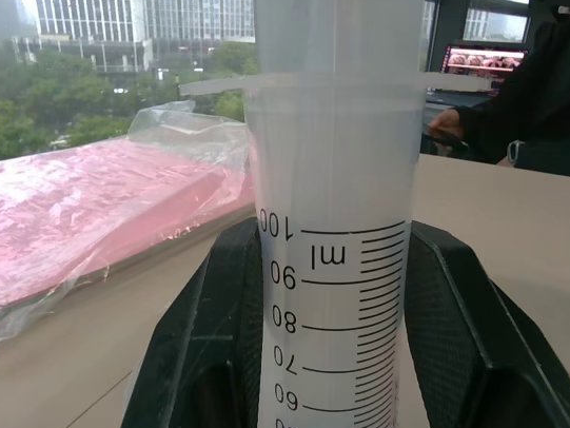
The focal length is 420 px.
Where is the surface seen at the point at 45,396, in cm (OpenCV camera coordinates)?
(-11.4, 8.7, 19.8)

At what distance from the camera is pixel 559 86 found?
848 millimetres

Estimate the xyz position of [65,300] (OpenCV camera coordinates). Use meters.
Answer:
(-0.138, 0.055, 0.262)

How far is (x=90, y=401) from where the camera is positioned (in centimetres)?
19.6

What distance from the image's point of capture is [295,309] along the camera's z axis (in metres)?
0.084

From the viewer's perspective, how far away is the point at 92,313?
0.837ft

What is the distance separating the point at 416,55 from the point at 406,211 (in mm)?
29

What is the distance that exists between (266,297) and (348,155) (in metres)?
0.036

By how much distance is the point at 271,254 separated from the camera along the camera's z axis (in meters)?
0.085

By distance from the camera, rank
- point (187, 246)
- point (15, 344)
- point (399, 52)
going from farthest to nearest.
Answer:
1. point (187, 246)
2. point (15, 344)
3. point (399, 52)

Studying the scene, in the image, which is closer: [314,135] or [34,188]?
[314,135]

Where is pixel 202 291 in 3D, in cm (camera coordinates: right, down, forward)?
(-1.4, 1.3, 7.1)

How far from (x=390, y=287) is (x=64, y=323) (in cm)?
22.7

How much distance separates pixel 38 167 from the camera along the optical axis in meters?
0.419

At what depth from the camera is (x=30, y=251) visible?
0.896ft

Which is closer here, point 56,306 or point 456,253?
point 456,253

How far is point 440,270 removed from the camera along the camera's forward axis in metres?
0.074

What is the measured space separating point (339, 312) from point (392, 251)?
16mm

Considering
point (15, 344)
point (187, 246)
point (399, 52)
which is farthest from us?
point (187, 246)

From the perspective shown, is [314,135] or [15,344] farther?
[15,344]

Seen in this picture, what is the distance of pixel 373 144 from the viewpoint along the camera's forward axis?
2.89 inches

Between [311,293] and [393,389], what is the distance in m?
0.035
